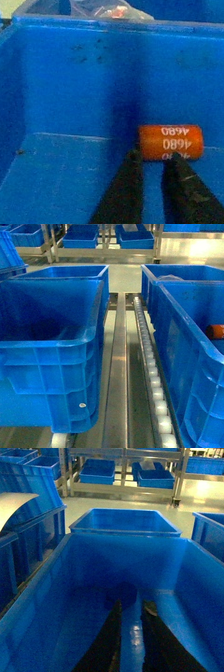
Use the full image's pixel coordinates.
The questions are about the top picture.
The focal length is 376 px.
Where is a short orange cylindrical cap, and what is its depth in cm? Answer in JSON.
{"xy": [171, 141], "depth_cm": 44.8}
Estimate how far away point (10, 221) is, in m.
0.382
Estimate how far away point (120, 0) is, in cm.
69.2
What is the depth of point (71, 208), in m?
0.402
